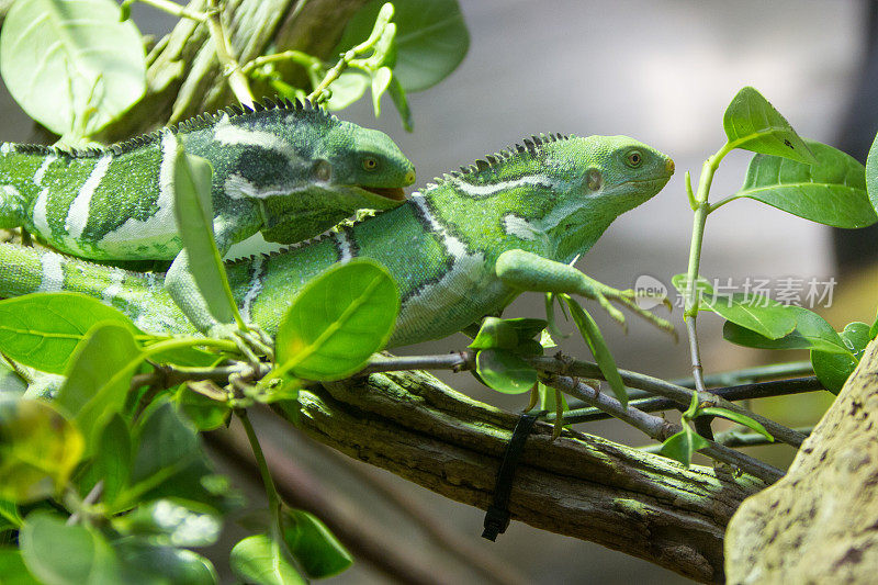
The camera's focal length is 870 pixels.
Operator: Would you say the small green leaf at (200, 232) or the thin twig at (662, 427) is farther from the camera?
Robot: The thin twig
Operator: How much does the small green leaf at (200, 232) measure along its longest side in centimetres?
Robot: 6.3 cm
Operator: Width across the thin twig at (662, 427), please. In centimetres, please.
Robot: 0.8 cm
